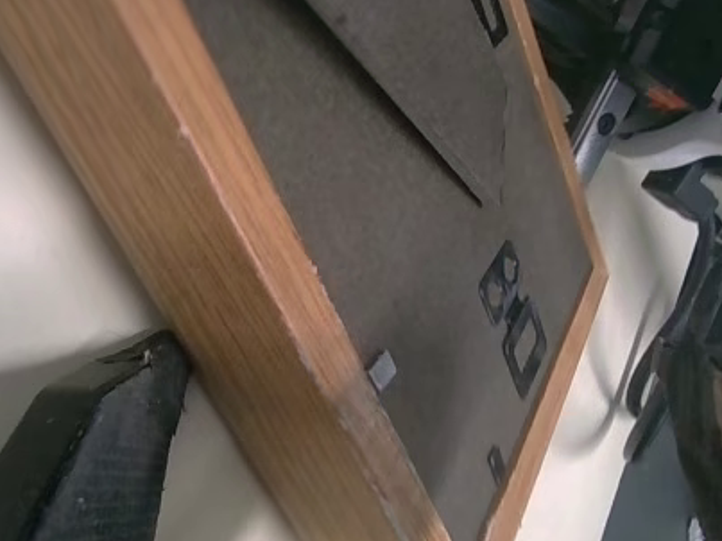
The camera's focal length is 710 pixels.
Could you tell me how far apart the point at <377, 153> and the point at <56, 47> really are? Measure in mm. A rough figure will do. Just the number.
Answer:
47
i need the depth for the point at <377, 153>
Measure in mm. A rough figure will do. Just the number.
Answer:
108
From this vantage point, how far off is the point at <56, 47>? Measure in mm. A rough figure will do. Just the number.
Answer:
79
how far away is the point at <531, 335> from the camera in this shot
Measure in mm. A rough figure will do. Just the number.
Answer:
160
